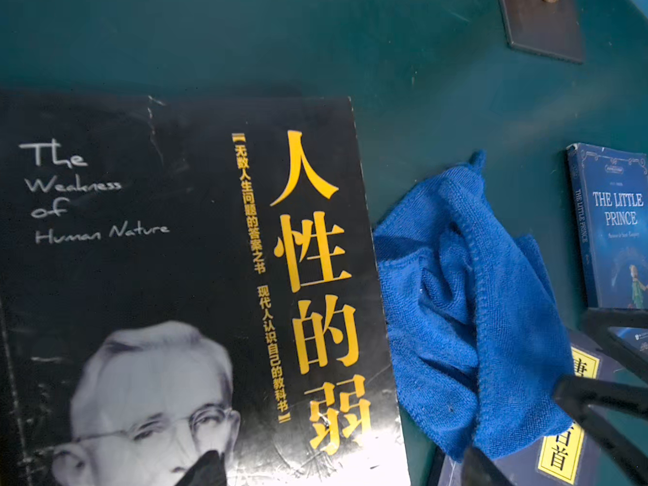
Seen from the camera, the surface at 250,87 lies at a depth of 0.170 meters.
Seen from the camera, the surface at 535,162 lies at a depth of 0.276 meters.
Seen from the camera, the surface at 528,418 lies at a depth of 0.171 meters.
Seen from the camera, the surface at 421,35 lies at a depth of 0.231 meters.
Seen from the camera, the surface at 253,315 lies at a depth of 0.134 meters.
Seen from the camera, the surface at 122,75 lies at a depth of 0.146 meters.
